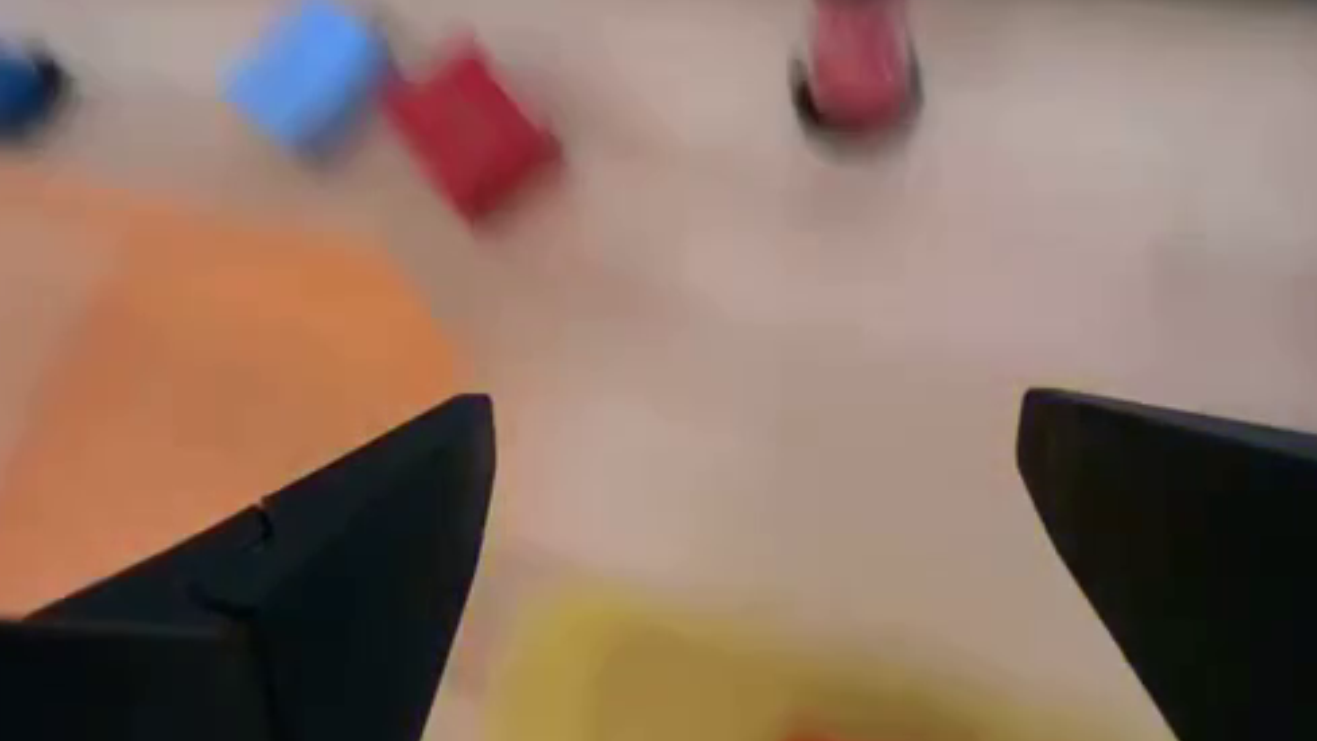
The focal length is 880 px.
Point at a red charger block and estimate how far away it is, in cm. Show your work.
Pixel: (483, 146)
Edges: (423, 163), (508, 92)
Apparent size = √((508 − 423)² + (163 − 92)²) = 111 px
True size ≈ 4.0 cm
Depth = focal length × true size / apparent size = 880 × 4.0 / 111 = 31.7 cm
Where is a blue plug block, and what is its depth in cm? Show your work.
Pixel: (302, 82)
Edges: (263, 131), (365, 19)
Apparent size = √((365 − 263)² + (131 − 19)²) = 151 px
True size ≈ 5.8 cm
Depth = focal length × true size / apparent size = 880 × 5.8 / 151 = 33.8 cm
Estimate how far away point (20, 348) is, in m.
0.350
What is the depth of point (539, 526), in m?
0.288
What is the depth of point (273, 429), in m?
0.317
